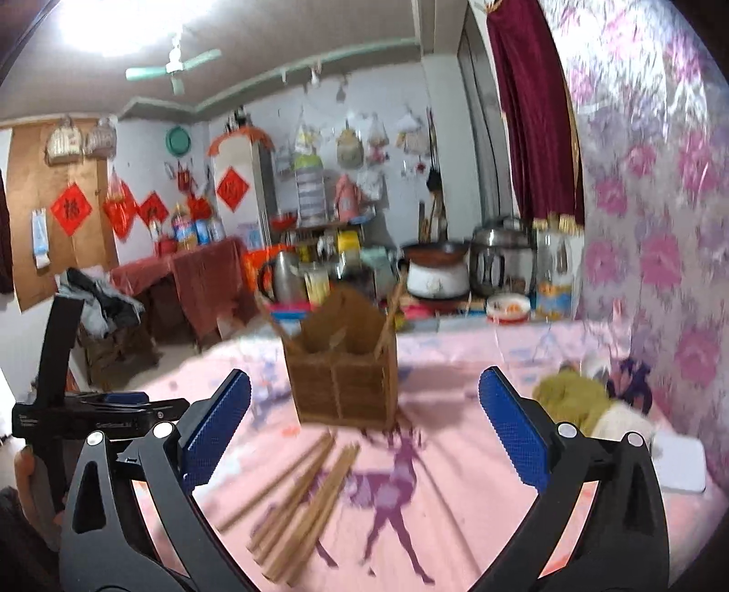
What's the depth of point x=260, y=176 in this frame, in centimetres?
The camera is 233.9 centimetres from point x=260, y=176.

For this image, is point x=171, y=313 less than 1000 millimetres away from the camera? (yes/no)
No.

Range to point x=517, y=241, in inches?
It's about 32.8 inches away.

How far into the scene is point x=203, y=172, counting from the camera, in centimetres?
It's roughly 261.7 centimetres from the lens.

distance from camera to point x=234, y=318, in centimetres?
It's 212.4 centimetres away.

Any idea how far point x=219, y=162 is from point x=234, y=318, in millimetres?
It comes to 1531 millimetres.

